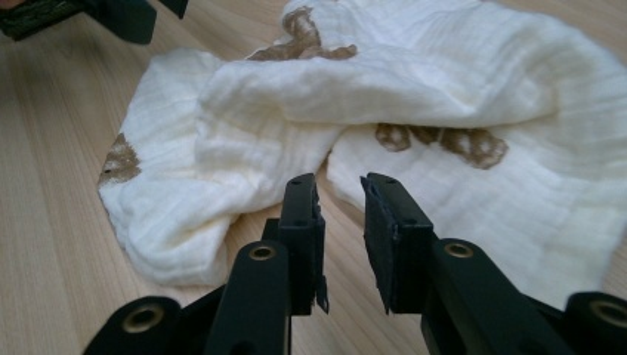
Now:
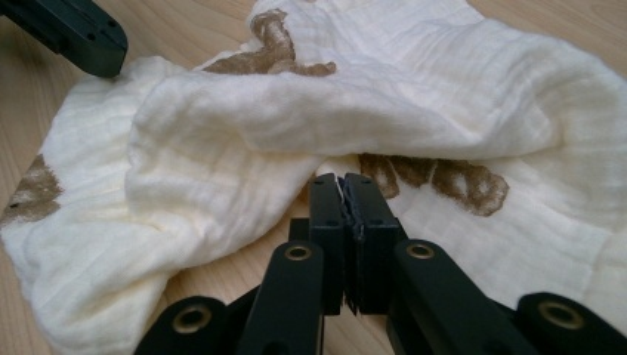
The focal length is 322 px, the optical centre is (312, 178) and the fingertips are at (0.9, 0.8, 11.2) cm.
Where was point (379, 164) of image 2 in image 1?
[394, 125]
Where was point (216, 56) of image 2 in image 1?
[258, 52]
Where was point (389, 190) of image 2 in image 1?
[402, 144]
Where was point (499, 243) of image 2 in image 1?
[492, 190]
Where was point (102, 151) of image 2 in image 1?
[170, 129]
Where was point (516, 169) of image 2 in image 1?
[516, 134]
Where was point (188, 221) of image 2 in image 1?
[244, 177]
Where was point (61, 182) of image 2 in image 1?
[138, 154]
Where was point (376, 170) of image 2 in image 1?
[391, 129]
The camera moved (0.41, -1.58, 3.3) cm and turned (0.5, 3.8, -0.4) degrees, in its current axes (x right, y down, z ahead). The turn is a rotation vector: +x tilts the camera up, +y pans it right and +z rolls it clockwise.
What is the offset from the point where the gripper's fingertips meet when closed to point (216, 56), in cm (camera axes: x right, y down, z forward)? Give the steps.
In image 1: (258, 52)
Lens distortion: small
Corrected for the turn = (258, 52) rotated by (-0.5, -3.8, 0.4) degrees = (237, 53)
Parallax in x = 237 - 216 = 21 px
Pixels from centre = 237 - 312 = -75 px
Depth = (focal length · move right - pixels from centre · move ahead) / parallax = (322 · 0.41 - (-75) · 3.3) / 21 = (132.02 - (-247.5)) / 21 = 379.52 / 21 = 18.1 cm
Right of the camera = (x - centre x) · depth / focal length = (216 - 312) · 18.1 / 322 = -5.4 cm
Down from the camera = (y - centre y) · depth / focal length = (56 - 178) · 18.1 / 322 = -6.9 cm
From the fingertips = (right, down, depth) - fingertips = (-5.4, -6.9, 18.1) - (0.9, 0.8, 11.2) = (-6.3, -7.7, 6.9) cm
Would the fingertips close on that exact spot? no
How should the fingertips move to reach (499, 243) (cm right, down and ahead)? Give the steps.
In image 1: (492, 190)
Lens distortion: small
Corrected for the turn = (492, 190) rotated by (-0.5, -3.8, 0.4) degrees = (465, 194)
Parallax in y = 194 - 243 = -49 px
Pixels from centre = 194 - 178 = 16 px
Depth = (focal length · move down - pixels from centre · move ahead) / parallax = (322 · (-1.58) - 16 · 3.3) / (-49) = (-508.76 - 52.8) / (-49) = -561.56 / (-49) = 11.5 cm
Right of the camera = (x - centre x) · depth / focal length = (499 - 312) · 11.5 / 322 = 6.7 cm
Down from the camera = (y - centre y) · depth / focal length = (243 - 178) · 11.5 / 322 = 2.3 cm
From the fingertips = (right, down, depth) - fingertips = (6.7, 2.3, 11.5) - (0.9, 0.8, 11.2) = (5.8, 1.5, 0.3) cm
Would the fingertips close on that exact spot? no
